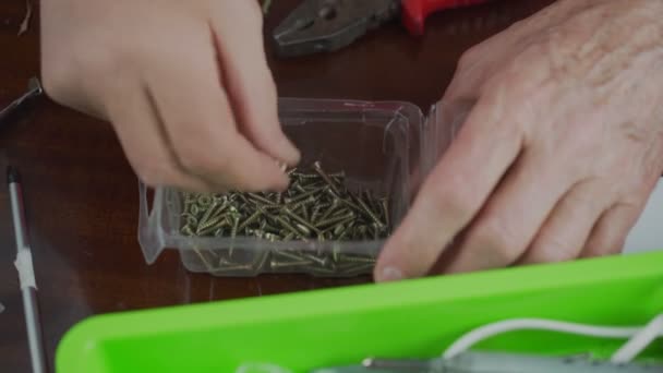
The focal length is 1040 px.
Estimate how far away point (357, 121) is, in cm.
50.3
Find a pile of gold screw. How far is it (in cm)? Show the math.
Pixel: (289, 221)
Edges: (180, 230), (389, 221)
Span in the image = √((389 - 180)² + (230 - 221)²) = 209 px
Real span ≈ 9.7 cm
Distance = focal length · real span / span in the image = 1040 · 9.7 / 209 = 48.3 cm
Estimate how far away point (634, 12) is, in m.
0.462
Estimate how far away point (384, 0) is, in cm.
53.4
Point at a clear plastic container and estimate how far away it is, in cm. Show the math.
Pixel: (337, 146)
Edges: (147, 262), (453, 122)
Span in the image = √((453 - 147)² + (262 - 122)²) = 337 px
Real span ≈ 15.9 cm
Distance = focal length · real span / span in the image = 1040 · 15.9 / 337 = 49.1 cm
